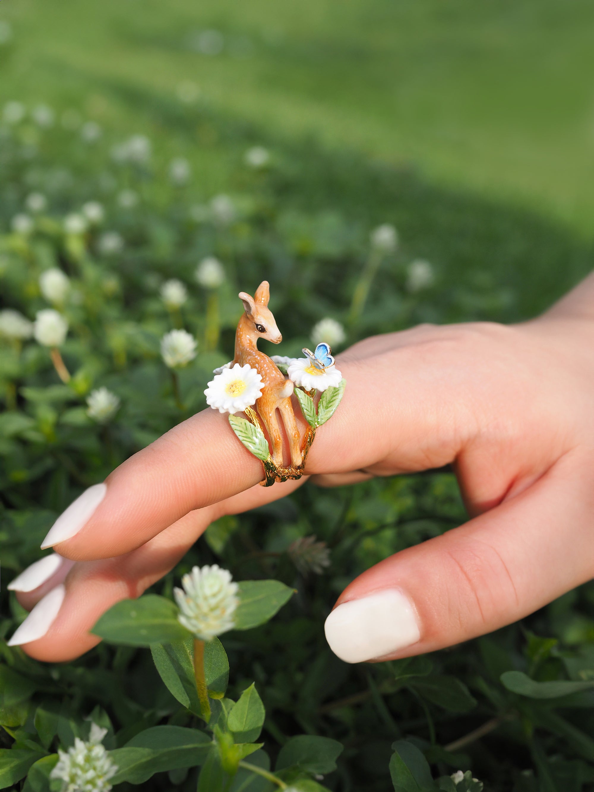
Operator: From the camera, how far is the green plant leaf at column 141, row 621? Round it.
Robot: 15 centimetres
Operator: From the camera, how far is the spot at column 236, row 419? Round it.
Robot: 18 centimetres
Operator: From the camera, how far is the deer figurine at column 268, row 372? Round it.
Robot: 17 centimetres
Operator: From the camera, how far is the white clover flower at column 208, row 602? Round it.
Robot: 14 centimetres
